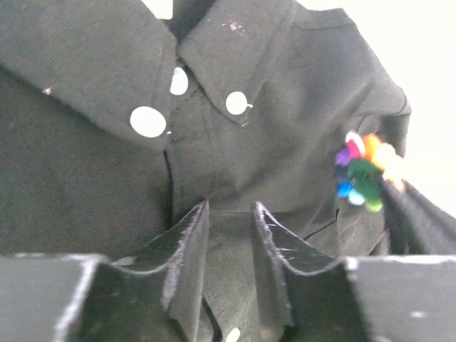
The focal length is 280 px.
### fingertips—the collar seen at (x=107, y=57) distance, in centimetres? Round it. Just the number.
9

